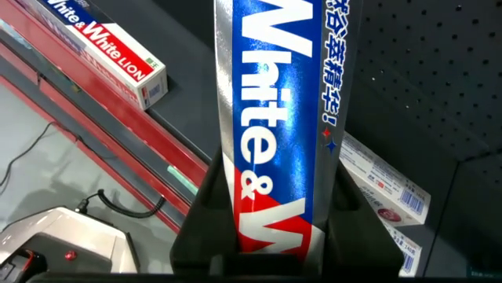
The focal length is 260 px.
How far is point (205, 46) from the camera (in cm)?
38.4
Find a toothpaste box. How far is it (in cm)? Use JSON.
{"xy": [118, 57], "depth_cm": 28.1}
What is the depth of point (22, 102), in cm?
111.7
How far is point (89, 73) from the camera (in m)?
0.33
